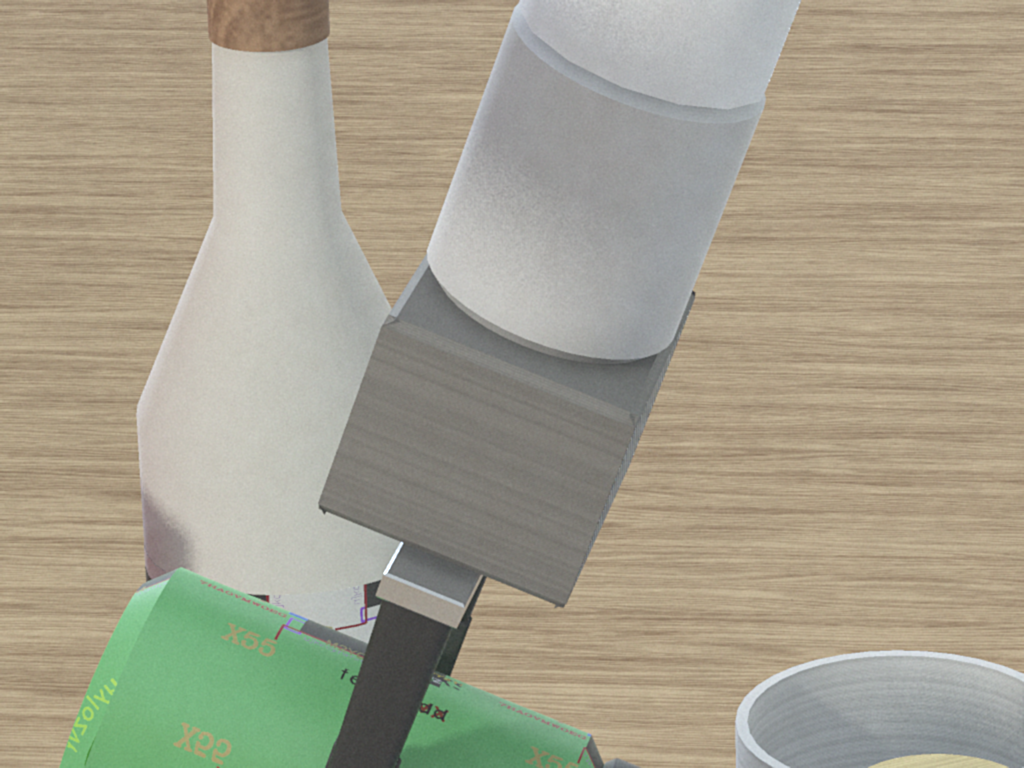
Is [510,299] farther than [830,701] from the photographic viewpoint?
No

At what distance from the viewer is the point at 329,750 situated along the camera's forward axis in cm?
96.1

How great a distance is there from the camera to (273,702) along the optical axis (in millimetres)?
964

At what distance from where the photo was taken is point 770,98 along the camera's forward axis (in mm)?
4935

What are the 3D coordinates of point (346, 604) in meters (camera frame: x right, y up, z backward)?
(-0.041, -0.055, -1.135)

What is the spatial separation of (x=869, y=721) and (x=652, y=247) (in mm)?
335

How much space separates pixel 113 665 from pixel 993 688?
314mm

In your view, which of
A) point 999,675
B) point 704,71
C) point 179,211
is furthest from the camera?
point 179,211

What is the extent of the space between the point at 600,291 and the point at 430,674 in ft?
0.285

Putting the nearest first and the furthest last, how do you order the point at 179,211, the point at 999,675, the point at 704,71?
the point at 704,71
the point at 999,675
the point at 179,211

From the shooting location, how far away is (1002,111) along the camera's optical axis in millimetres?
4873

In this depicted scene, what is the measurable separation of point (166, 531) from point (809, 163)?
11.869 ft

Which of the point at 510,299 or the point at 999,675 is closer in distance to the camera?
the point at 510,299

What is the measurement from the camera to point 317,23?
3.634 feet

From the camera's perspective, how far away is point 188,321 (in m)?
1.131

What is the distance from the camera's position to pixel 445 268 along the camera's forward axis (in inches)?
36.20

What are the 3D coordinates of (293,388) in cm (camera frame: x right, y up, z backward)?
(-5.4, -0.1, -111.9)

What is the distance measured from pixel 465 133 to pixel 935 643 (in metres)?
1.381

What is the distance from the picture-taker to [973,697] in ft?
3.944

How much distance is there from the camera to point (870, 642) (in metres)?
3.615

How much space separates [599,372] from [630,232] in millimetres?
32

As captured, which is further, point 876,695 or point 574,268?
point 876,695

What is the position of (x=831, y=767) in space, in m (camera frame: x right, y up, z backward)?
(0.085, -0.102, -1.213)
